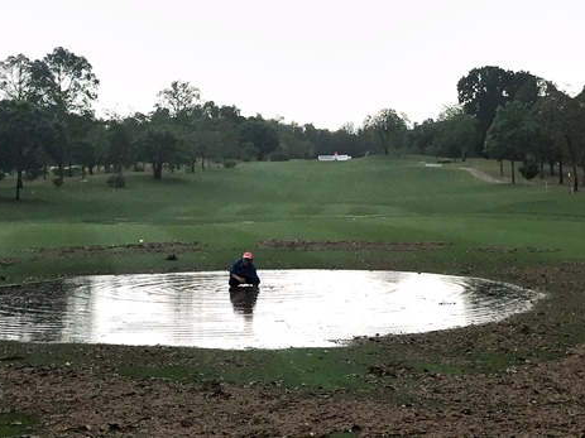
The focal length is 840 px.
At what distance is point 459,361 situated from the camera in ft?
52.7

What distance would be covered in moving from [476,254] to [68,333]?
2119cm

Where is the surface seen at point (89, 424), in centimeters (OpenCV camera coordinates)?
(-278, 282, 1146)

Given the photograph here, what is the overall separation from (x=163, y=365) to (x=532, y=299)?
1301 cm

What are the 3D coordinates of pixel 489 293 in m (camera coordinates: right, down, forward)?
(5.98, 2.27, 25.93)

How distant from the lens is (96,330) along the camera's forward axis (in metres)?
19.4

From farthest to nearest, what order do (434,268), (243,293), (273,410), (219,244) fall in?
(219,244)
(434,268)
(243,293)
(273,410)

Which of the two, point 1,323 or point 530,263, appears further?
point 530,263

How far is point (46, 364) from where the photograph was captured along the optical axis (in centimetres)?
1565

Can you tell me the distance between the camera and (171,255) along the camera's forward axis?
34393 mm

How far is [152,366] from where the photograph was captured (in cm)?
1539

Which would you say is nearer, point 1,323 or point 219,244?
point 1,323

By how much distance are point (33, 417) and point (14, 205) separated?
70798mm

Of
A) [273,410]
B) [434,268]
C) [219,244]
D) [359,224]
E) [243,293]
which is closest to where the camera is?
[273,410]

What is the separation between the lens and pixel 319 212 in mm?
70831

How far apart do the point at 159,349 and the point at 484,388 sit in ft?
21.6

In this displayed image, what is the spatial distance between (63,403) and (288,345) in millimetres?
5913

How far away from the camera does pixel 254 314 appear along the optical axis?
70.3ft

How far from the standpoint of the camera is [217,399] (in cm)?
1307

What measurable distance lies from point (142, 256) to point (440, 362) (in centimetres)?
2071

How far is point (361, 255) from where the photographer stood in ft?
117

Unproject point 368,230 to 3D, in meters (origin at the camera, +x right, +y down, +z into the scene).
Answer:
(3.91, 0.59, 43.81)

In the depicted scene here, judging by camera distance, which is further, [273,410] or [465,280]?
[465,280]
